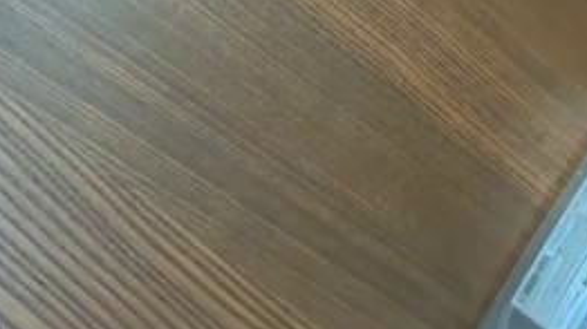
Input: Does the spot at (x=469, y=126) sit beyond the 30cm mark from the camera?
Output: yes
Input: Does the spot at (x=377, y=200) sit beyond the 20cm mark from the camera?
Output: yes
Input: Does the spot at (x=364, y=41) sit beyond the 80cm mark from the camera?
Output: no
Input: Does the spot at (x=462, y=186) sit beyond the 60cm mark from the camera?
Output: no
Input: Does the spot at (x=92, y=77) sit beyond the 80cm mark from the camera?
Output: no
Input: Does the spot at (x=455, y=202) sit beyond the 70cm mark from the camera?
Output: no
